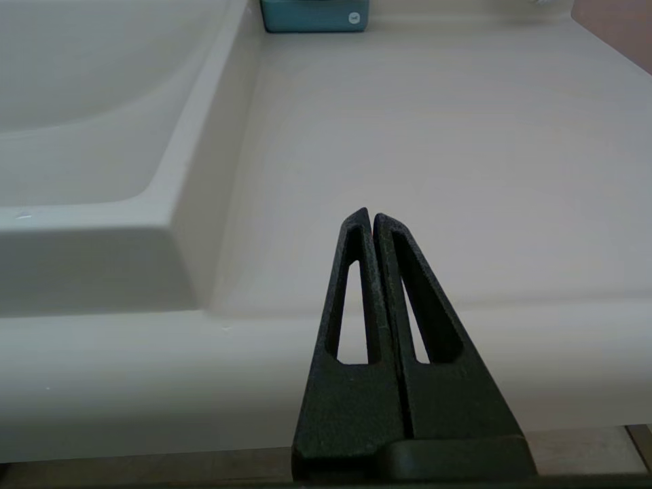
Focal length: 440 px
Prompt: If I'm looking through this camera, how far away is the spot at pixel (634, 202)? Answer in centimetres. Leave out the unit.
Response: 26.2

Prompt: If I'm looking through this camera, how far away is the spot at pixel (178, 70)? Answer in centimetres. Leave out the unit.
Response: 42.7

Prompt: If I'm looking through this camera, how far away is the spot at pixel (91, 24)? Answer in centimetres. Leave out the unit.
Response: 42.0

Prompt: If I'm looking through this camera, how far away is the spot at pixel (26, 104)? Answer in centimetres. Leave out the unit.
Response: 45.0

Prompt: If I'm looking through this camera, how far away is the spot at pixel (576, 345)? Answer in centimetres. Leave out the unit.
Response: 18.9

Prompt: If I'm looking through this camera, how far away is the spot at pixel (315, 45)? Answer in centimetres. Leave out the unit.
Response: 44.3

